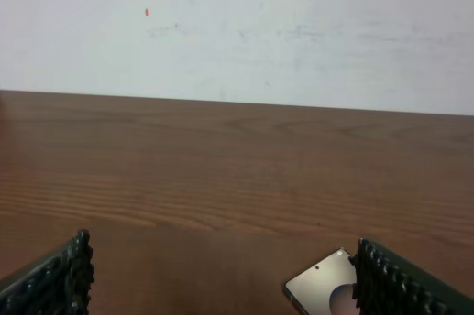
The distance separating the phone from the fingertips is 19.7 cm.
